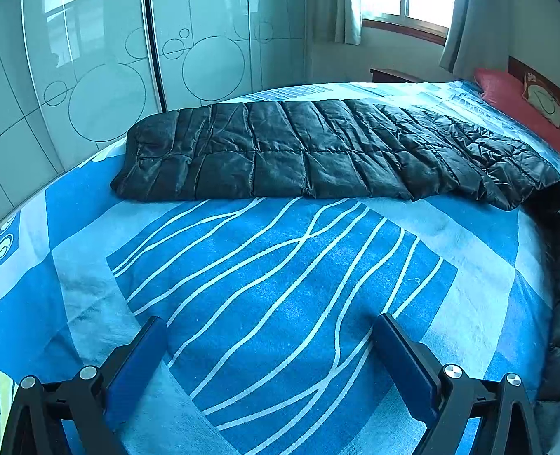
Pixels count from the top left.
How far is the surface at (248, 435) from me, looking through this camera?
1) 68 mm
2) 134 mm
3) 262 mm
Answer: 1
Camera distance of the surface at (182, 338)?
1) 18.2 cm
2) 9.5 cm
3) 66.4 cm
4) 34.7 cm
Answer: 2
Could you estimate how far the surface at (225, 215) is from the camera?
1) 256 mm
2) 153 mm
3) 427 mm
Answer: 2
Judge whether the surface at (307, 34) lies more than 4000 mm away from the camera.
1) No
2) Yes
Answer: 1
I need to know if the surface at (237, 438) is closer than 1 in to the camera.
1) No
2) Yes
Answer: 1
